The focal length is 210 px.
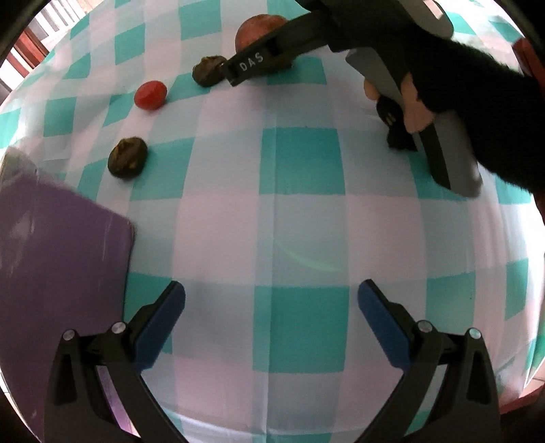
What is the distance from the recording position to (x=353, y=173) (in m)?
0.125

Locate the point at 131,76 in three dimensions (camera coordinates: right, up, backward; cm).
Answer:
(-18.3, 19.4, -17.7)

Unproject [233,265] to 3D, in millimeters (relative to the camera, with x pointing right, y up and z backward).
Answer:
(-22, -23, -119)

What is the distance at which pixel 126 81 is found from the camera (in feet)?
0.587

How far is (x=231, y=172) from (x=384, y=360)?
15.6 centimetres

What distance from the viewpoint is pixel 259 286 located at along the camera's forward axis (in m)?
0.114

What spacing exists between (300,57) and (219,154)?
14.0 centimetres

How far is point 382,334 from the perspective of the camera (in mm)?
75

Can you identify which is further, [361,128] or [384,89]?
[361,128]

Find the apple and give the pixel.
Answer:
(257, 29)

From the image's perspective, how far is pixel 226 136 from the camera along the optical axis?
143 millimetres

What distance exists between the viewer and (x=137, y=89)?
18.4 centimetres

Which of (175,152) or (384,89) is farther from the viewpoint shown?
(175,152)

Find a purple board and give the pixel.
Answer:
(57, 258)

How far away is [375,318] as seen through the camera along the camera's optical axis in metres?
0.083

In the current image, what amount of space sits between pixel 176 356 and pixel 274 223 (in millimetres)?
109

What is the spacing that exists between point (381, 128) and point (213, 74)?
0.508 feet

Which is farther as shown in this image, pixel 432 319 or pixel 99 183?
pixel 99 183

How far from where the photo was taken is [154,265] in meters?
0.124

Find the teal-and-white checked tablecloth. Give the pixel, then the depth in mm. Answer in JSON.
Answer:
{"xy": [300, 159], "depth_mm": 131}
